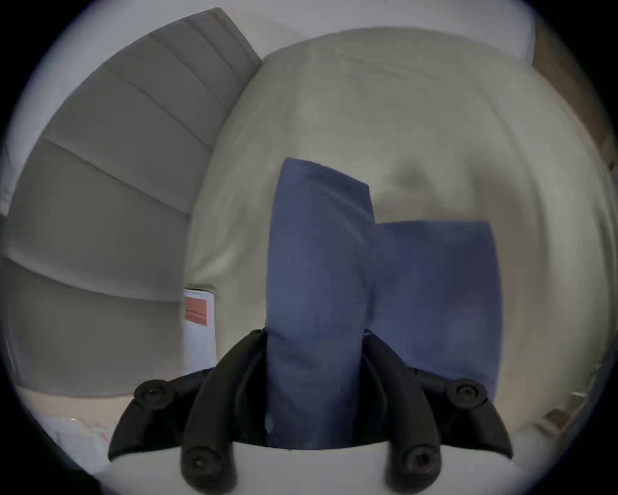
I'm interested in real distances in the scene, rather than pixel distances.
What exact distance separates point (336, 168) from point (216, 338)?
27.1 cm

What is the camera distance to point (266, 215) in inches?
8.77

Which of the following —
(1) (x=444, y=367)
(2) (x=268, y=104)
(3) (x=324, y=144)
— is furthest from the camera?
(2) (x=268, y=104)

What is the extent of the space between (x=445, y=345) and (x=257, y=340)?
15.4 cm

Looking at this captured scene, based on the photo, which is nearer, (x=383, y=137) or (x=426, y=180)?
(x=426, y=180)

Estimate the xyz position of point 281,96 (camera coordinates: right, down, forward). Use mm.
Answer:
(-57, -315, 294)

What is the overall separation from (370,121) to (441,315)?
0.784ft

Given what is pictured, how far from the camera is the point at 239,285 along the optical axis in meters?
0.215

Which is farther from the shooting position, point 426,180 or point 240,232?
point 240,232

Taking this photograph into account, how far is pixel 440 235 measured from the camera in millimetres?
141

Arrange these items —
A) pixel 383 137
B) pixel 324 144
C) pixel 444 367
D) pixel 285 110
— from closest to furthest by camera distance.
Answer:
pixel 444 367, pixel 383 137, pixel 324 144, pixel 285 110

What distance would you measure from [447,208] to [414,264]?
6.6cm

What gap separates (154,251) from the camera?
0.230 m

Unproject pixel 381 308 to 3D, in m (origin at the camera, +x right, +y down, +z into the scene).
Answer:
(0.064, 0.054, 0.151)

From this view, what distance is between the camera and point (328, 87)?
0.249m

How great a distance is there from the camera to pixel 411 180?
162 mm

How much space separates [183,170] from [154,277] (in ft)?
0.684

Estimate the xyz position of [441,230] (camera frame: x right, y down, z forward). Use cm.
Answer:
(12.3, -1.7, 14.2)

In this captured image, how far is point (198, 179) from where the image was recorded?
0.322m

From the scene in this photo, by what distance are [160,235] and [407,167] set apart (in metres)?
0.369

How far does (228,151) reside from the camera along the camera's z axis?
30.7 centimetres

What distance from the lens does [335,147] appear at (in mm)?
207

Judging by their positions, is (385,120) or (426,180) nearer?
(426,180)
